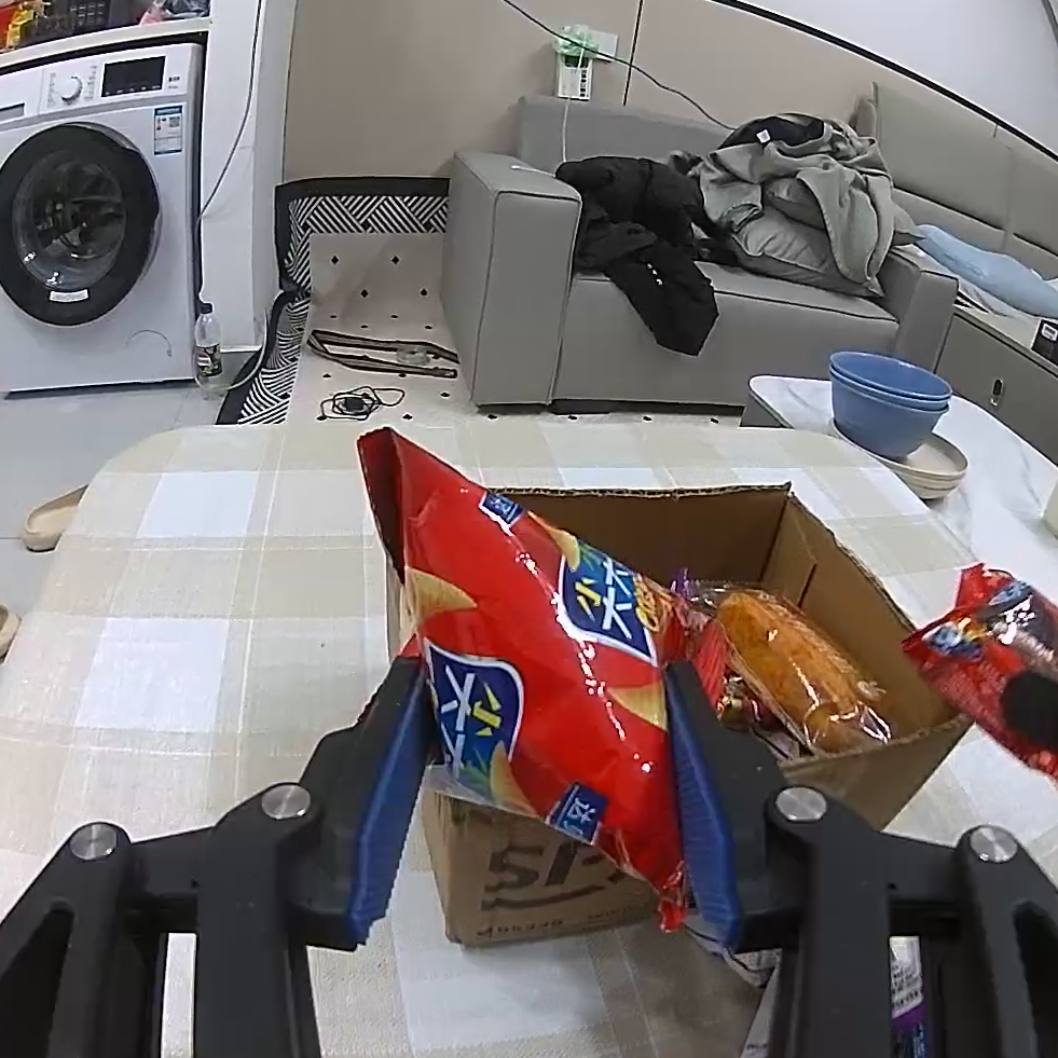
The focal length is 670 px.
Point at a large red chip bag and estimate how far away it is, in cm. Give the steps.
Position in the image: (533, 671)
Edge pixels: (435, 701), (659, 647)
Apparent span = √((659 − 435)² + (701 − 647)²) = 230 px
Real span ≈ 3.9 cm
Depth = focal length × real span ÷ apparent span = 670 × 3.9 ÷ 230 = 11.4 cm
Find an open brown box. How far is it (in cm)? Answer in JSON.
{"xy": [824, 563], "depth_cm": 38.3}
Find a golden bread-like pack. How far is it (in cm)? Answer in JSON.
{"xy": [792, 671], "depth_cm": 31.5}
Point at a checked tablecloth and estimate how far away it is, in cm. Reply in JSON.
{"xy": [209, 585], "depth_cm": 45.3}
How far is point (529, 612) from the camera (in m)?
0.108
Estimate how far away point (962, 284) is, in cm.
233.4
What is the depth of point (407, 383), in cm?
211.0
